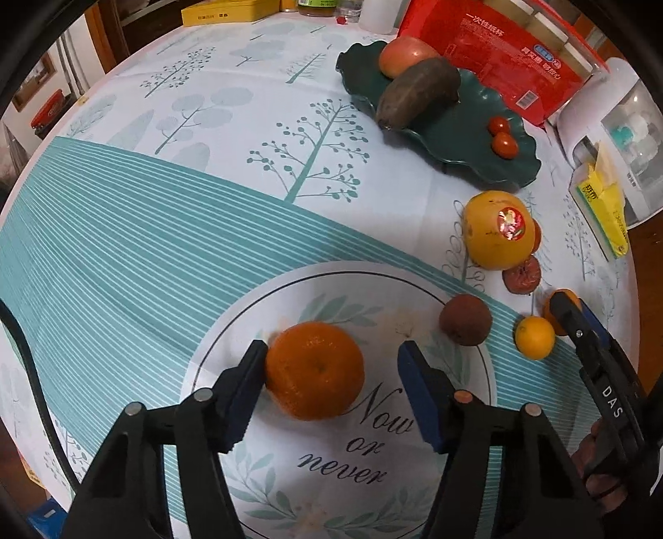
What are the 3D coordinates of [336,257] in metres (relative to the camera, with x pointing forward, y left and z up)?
(0.150, -0.004, 0.014)

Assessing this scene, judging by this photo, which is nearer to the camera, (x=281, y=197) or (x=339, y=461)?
(x=339, y=461)

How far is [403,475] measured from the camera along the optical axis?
0.392 ft

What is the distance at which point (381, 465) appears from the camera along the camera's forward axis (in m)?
0.120

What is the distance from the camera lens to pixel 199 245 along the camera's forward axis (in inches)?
5.53

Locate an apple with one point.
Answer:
(408, 54)

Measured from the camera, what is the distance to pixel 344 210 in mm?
160

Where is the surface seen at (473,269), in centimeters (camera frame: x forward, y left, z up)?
(16.3, -10.3, 0.9)

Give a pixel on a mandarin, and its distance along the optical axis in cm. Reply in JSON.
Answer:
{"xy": [315, 370], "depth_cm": 9.8}

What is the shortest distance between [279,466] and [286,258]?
0.399ft

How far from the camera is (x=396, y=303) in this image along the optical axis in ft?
0.484

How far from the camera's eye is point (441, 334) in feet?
0.480

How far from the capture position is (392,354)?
13.9 centimetres

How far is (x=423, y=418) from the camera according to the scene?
77 millimetres

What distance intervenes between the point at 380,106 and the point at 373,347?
15.8cm

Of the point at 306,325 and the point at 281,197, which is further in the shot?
the point at 281,197

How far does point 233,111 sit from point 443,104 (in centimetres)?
21.4

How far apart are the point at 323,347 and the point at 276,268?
6.0cm

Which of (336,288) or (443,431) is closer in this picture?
(443,431)
